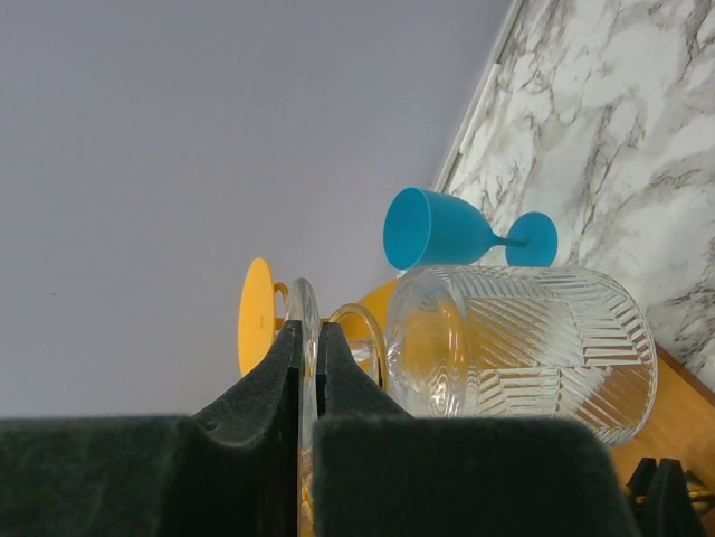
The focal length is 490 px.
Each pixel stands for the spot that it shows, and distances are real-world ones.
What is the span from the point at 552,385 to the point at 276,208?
54.9 cm

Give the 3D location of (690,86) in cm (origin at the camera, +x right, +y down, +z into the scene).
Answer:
(27.7, -15.1, 41.3)

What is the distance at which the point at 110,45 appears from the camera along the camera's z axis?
49.6 centimetres

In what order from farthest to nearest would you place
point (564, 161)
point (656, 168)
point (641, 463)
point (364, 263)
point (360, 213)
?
point (364, 263) → point (360, 213) → point (564, 161) → point (656, 168) → point (641, 463)

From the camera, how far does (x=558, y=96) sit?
53.8 centimetres

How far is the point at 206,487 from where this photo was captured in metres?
0.038

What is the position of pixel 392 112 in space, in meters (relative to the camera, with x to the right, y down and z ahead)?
(0.047, -0.209, 0.654)

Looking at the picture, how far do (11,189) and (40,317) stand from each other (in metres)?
0.182

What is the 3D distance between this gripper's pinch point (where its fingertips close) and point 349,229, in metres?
0.588

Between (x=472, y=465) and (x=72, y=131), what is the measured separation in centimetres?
60.9

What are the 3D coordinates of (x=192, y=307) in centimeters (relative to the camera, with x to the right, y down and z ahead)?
(-24.2, 5.7, 70.1)

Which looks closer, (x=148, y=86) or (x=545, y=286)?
(x=545, y=286)

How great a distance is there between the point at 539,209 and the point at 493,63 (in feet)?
0.746

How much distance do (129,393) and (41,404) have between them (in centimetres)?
12.2

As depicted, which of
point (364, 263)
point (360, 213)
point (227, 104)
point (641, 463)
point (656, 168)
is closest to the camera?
point (641, 463)

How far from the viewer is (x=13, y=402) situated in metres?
0.677

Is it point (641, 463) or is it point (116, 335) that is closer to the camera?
point (641, 463)

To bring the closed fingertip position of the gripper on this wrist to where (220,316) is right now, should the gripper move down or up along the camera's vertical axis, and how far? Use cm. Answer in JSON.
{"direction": "down", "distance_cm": 5.2}

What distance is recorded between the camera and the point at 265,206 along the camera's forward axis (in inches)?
25.95

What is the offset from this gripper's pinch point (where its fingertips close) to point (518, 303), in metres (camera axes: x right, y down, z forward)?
(0.069, -0.007, 0.024)

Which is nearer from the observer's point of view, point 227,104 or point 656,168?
point 656,168

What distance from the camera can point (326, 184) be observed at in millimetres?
676

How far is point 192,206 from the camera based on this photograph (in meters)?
0.620

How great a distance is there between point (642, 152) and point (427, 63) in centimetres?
29.9

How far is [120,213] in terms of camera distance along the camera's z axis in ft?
1.924

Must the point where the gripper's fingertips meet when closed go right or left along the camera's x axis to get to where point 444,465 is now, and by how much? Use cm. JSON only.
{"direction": "right", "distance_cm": 1.8}

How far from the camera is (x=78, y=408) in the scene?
72.6 cm
